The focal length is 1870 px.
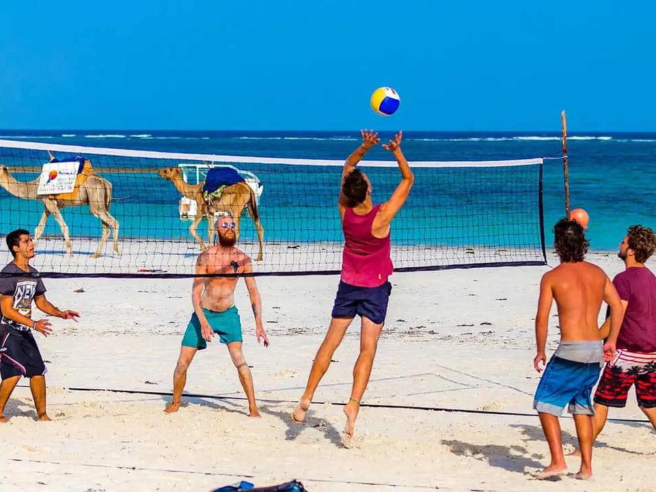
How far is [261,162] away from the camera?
17.2m

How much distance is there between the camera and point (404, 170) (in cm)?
1141

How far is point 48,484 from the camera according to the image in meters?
10.1

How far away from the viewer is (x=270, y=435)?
1234cm

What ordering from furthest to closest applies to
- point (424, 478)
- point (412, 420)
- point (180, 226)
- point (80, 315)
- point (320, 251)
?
point (180, 226), point (320, 251), point (80, 315), point (412, 420), point (424, 478)

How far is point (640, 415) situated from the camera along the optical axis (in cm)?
1358

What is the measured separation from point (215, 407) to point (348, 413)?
262cm

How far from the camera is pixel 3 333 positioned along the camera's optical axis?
1227 cm

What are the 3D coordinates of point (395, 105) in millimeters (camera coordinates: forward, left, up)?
(15175, -546, 1140)

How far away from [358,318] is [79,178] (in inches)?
391

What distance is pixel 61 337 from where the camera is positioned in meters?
18.4

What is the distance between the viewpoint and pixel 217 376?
51.6 feet

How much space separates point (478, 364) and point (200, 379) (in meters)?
2.63

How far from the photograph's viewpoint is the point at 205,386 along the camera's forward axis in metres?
15.1

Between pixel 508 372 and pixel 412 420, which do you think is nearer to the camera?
pixel 412 420

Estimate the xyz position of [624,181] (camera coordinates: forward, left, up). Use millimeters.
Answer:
(73803, -11695, 2549)

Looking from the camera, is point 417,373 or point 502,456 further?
point 417,373

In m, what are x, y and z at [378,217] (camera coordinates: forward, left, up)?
(11.37, -0.31, 0.17)

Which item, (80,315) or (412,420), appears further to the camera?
(80,315)

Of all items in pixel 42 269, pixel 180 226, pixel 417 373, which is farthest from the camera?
pixel 180 226

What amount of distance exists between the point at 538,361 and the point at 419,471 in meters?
1.17

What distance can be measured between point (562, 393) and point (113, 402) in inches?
182

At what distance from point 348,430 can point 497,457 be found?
95 cm
